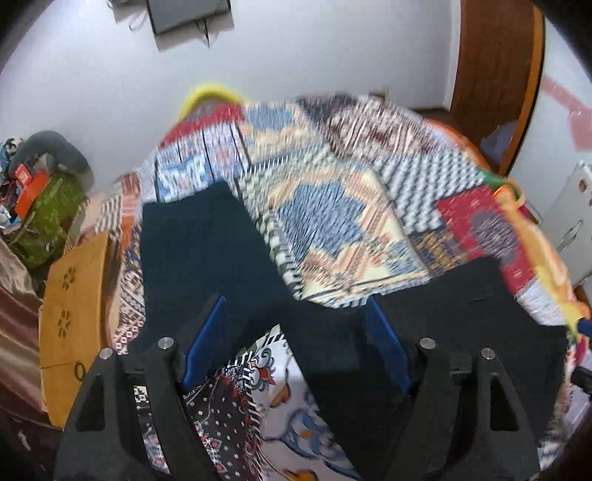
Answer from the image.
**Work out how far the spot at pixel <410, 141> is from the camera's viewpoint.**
0.392 m

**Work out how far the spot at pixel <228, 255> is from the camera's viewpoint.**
0.303 m

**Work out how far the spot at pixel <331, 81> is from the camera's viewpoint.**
1.232 m

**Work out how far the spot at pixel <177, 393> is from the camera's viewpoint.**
0.049 m

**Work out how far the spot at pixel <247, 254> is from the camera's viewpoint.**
0.287 m

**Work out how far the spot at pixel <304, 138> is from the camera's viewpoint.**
0.469 m

